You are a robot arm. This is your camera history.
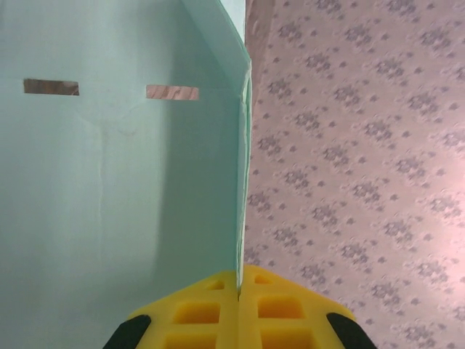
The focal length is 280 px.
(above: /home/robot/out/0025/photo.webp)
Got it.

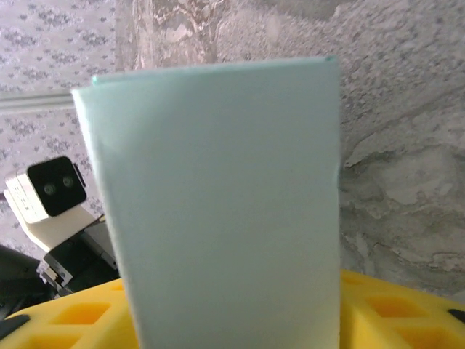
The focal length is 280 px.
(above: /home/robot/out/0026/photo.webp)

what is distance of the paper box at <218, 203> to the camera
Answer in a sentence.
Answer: The camera is separated from the paper box at <218, 203> by 5.4 cm.
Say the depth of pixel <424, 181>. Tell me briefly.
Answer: Looking through the camera, pixel <424, 181> is about 8.7 cm away.
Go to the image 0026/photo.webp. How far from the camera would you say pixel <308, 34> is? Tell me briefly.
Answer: The distance from the camera to pixel <308, 34> is 11.6 cm.
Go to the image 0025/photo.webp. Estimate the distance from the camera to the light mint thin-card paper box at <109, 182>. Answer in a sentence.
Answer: Looking through the camera, the light mint thin-card paper box at <109, 182> is about 10.3 cm away.
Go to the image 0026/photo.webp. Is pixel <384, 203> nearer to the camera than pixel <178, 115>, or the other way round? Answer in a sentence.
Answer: Comparing pixel <178, 115> and pixel <384, 203>, the smaller distance from the camera belongs to pixel <178, 115>.
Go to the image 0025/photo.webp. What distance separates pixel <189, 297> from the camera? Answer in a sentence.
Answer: Seen from the camera, pixel <189, 297> lies at a depth of 7.2 cm.
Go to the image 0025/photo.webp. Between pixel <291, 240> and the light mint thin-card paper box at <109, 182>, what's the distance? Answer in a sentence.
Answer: The straight-line distance between pixel <291, 240> and the light mint thin-card paper box at <109, 182> is 49.8 cm.
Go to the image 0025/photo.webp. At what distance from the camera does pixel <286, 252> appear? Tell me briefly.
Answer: The camera sees pixel <286, 252> at a depth of 55.9 cm.
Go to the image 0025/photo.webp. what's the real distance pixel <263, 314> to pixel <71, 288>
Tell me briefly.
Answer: Going straight from pixel <263, 314> to pixel <71, 288> covers 7.5 cm.
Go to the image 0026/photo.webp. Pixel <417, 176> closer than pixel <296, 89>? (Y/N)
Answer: N
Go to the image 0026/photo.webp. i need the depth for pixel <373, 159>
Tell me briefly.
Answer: The camera depth at pixel <373, 159> is 10.2 cm.
